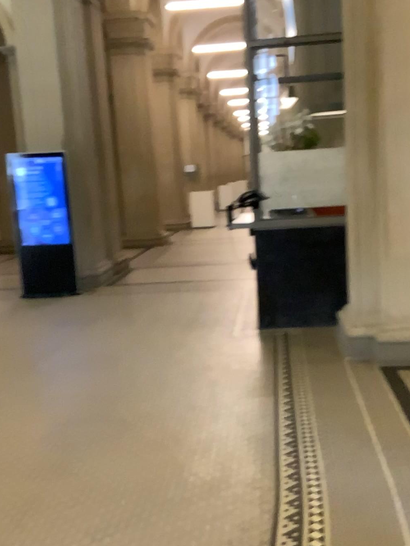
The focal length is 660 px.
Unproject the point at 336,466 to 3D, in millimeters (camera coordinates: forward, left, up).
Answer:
(3090, -622, -919)

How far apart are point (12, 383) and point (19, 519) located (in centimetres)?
199

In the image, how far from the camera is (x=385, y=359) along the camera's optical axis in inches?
183

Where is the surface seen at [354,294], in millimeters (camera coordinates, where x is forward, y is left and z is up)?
(4808, -1100, -160)

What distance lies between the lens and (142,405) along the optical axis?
162 inches

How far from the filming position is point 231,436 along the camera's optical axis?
3.54m

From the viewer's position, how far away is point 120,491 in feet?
9.83

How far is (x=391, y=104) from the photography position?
177 inches

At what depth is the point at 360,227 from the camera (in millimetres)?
4776

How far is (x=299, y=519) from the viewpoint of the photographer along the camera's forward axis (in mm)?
2648

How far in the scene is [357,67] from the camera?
4623mm

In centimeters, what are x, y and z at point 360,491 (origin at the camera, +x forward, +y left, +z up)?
(285, -68, -96)

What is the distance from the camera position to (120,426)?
12.4 feet
